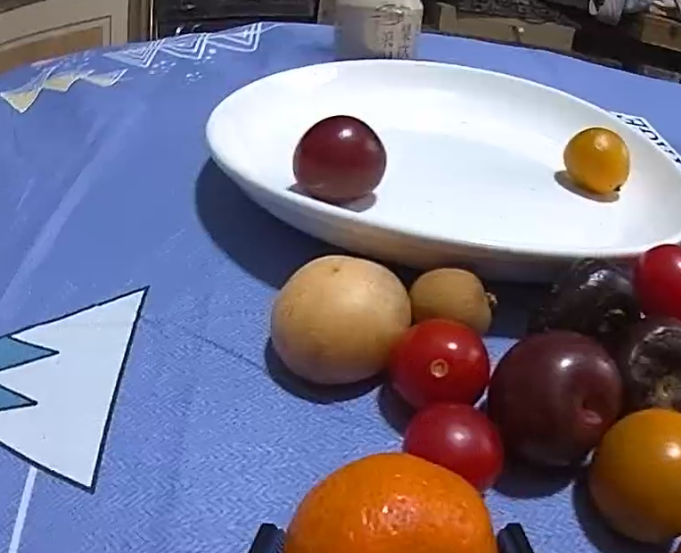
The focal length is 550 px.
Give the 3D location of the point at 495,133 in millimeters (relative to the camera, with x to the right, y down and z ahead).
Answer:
(98, -98, 345)

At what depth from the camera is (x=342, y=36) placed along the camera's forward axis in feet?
1.275

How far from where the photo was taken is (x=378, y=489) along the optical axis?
99 mm

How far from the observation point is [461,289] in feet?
0.576

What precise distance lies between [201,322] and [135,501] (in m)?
0.075

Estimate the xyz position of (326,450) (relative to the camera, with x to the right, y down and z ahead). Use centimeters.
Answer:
(-0.4, 5.0, 15.4)

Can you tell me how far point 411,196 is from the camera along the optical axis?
265 millimetres

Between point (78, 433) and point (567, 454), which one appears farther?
point (78, 433)

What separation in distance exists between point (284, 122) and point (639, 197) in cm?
20.4

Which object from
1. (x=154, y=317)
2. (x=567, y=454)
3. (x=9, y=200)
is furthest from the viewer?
(x=9, y=200)

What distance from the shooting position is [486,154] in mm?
315

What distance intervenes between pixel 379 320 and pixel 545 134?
0.244m

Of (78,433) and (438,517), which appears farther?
(78,433)

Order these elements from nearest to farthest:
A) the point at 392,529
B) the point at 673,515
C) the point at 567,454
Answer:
the point at 392,529
the point at 673,515
the point at 567,454

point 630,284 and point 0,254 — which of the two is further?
point 0,254

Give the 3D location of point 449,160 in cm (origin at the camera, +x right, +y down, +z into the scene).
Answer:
(6.0, -6.7, 30.4)

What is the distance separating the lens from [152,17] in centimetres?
117.4

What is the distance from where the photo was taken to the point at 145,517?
0.441ft

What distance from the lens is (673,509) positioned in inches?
4.42

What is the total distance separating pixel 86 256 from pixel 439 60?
385 millimetres

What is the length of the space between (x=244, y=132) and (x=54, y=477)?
7.75 inches

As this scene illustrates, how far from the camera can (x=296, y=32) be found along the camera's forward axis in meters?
0.505

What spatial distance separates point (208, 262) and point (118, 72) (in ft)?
1.137
